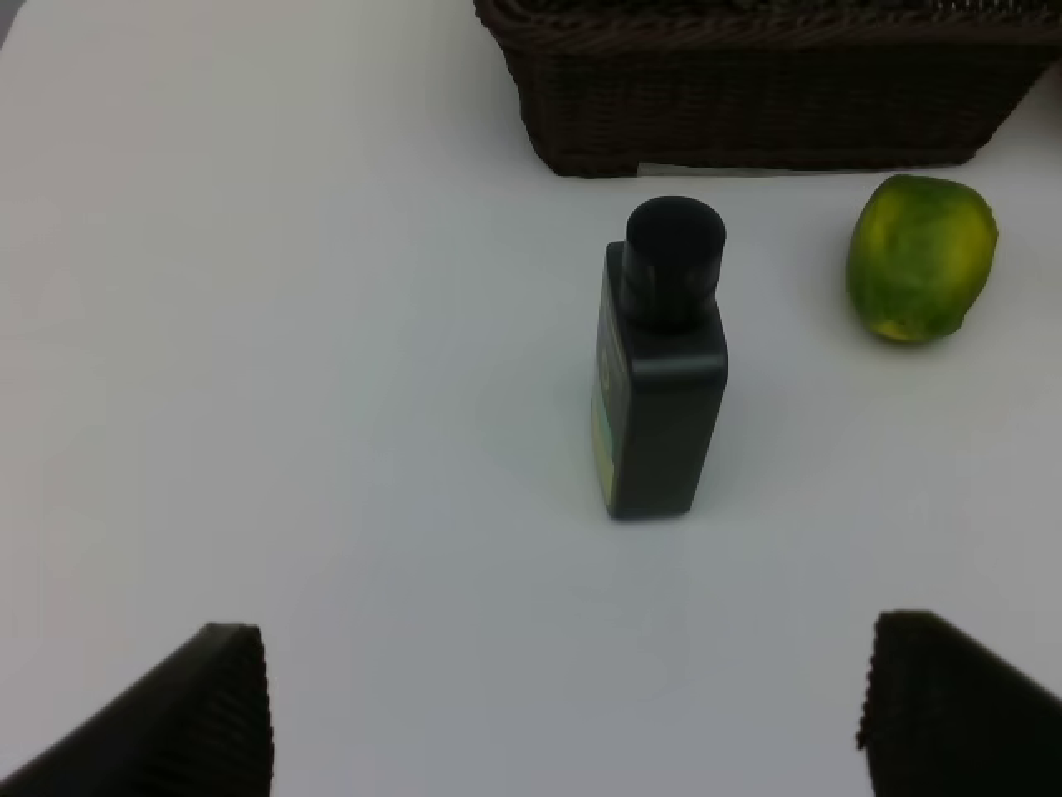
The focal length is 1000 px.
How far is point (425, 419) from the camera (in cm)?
44.1
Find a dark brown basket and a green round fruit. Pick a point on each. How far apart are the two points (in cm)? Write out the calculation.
Dark brown basket: pixel (764, 85), depth: about 47.4 cm
Green round fruit: pixel (921, 259), depth: about 43.4 cm
Offset in the image plane: about 10.5 cm
Depth offset = 47.4 - 43.4 = 4.0 cm
Total distance = sqrt(offset in the image plane^2 + depth offset^2) = sqrt(10.5^2 + 4.0^2) = 11.2 cm
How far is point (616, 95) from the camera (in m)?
0.477
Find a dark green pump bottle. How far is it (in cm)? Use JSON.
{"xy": [659, 371], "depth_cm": 33.4}
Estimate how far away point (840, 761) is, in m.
0.358
